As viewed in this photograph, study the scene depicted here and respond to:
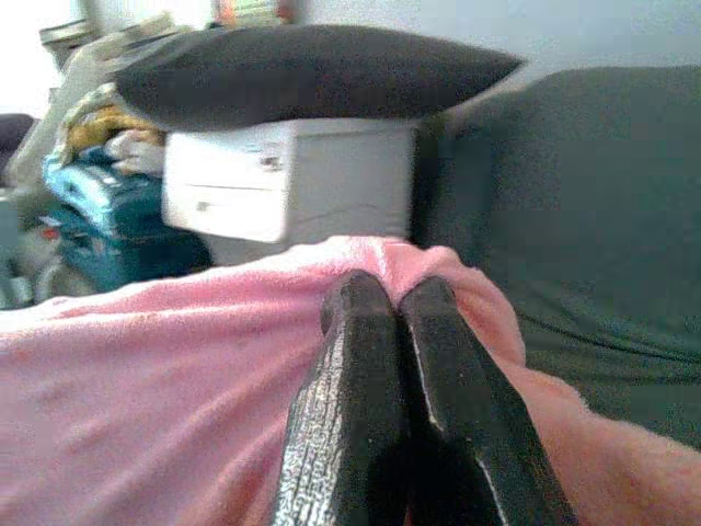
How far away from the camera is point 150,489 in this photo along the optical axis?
0.289ft

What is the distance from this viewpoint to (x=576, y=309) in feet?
2.374

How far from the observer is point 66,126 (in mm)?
1165

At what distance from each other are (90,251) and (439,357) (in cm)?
116.3

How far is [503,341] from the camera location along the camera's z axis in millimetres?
122

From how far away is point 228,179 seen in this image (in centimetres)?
73.4

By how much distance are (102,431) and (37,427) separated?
0.050 ft

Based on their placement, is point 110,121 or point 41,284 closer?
point 110,121

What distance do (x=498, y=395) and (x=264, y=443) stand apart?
52 mm

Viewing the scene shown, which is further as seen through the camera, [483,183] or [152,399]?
[483,183]

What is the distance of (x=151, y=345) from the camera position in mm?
108

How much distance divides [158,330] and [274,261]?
0.033 meters

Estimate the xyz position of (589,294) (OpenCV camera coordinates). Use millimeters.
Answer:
(378, 53, 713)

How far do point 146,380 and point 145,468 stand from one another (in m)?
0.020

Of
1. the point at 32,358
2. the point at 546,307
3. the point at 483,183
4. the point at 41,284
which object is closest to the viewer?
the point at 32,358

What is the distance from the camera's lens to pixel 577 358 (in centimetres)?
71.1

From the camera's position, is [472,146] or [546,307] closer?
[546,307]

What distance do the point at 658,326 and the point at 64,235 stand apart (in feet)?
4.381

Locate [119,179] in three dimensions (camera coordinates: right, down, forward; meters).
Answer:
(-0.513, -0.180, 0.977)

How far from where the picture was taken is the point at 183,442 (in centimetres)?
9.4

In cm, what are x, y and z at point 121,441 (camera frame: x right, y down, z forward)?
(-5.0, 3.9, 9.6)

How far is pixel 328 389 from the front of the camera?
6.2 centimetres

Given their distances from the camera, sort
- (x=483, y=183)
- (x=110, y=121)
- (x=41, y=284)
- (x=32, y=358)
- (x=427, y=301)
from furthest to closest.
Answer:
(x=41, y=284) → (x=110, y=121) → (x=483, y=183) → (x=32, y=358) → (x=427, y=301)
